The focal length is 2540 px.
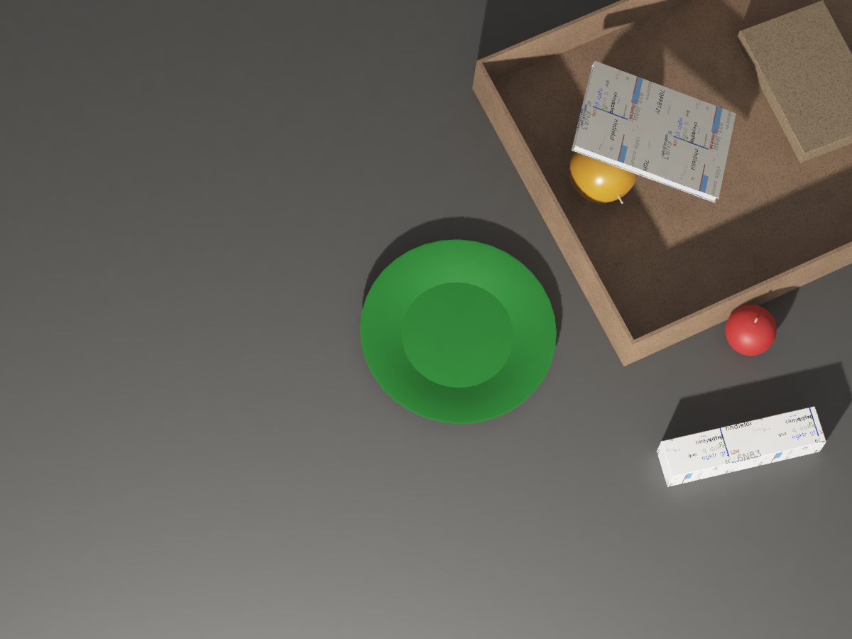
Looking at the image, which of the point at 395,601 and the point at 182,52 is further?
the point at 182,52

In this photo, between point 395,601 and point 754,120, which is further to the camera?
point 754,120

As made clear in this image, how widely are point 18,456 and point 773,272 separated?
0.92 meters

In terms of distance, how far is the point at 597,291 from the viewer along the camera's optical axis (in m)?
2.97

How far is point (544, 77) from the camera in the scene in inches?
122.82

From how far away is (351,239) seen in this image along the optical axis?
9.948ft

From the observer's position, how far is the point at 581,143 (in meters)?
2.98

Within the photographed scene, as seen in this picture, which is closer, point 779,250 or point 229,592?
point 229,592

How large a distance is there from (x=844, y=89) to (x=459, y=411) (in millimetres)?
633

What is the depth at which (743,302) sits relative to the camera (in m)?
2.99

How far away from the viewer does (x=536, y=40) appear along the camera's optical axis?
3059mm

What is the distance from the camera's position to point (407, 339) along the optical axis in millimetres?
2987

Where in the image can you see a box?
[740, 446]

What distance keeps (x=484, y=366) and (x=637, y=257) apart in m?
0.23

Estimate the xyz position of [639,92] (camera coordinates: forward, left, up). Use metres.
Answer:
(3.033, -0.255, 0.271)

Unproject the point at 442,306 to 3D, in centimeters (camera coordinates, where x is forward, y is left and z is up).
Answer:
(300.4, -2.0, 1.6)

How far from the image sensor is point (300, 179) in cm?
305.6

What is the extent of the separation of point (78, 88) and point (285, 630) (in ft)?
2.36
